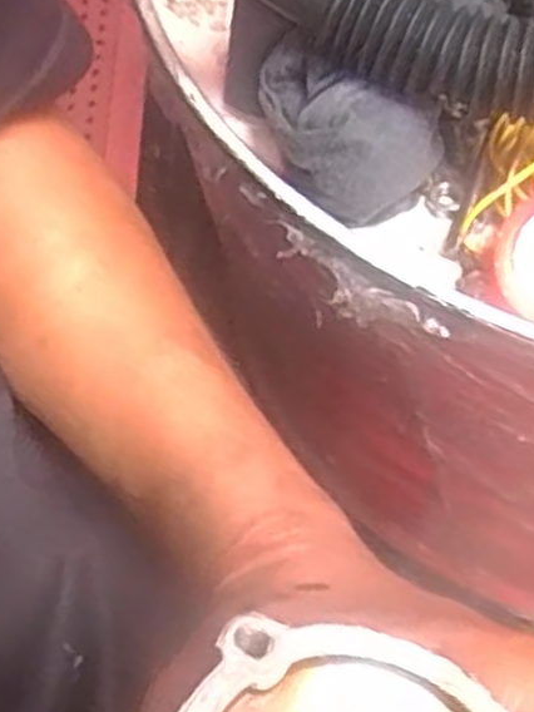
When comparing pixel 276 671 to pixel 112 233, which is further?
pixel 112 233

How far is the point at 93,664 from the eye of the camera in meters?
0.323

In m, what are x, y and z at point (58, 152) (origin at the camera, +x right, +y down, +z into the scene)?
(-0.071, -0.070, 0.325)

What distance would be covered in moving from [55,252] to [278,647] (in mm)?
170

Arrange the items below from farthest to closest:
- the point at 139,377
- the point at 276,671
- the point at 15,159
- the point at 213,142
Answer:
the point at 213,142 → the point at 15,159 → the point at 139,377 → the point at 276,671

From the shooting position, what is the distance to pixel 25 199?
0.311 m

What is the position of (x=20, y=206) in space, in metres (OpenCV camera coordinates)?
(-0.080, -0.049, 0.310)

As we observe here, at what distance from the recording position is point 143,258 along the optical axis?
31.6 centimetres

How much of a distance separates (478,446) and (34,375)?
18.9 centimetres

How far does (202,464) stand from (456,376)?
128 mm

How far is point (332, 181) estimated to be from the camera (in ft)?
1.025

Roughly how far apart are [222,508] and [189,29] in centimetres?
23.5

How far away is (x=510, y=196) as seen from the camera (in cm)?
31.5

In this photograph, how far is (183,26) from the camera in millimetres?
400

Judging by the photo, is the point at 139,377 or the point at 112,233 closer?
the point at 139,377

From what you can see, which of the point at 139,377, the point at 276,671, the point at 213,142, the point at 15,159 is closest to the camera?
the point at 276,671

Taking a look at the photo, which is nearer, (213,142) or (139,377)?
(139,377)

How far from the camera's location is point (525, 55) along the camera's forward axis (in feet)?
0.910

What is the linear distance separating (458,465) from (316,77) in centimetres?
19.8

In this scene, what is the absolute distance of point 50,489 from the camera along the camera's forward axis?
12.86 inches

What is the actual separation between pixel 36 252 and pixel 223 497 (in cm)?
10.8

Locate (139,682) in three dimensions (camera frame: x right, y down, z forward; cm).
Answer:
(-4.2, 10.8, 32.7)

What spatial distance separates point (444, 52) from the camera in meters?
0.285
